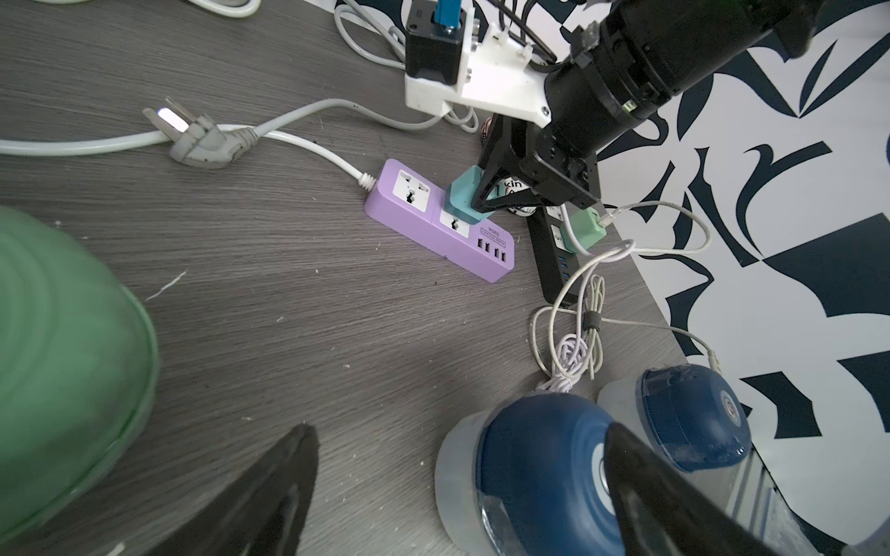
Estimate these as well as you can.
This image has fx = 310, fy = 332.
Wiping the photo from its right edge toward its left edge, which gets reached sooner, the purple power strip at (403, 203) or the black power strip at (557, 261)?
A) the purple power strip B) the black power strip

B) the black power strip

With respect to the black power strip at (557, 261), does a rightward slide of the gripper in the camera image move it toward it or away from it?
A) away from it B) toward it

B) toward it

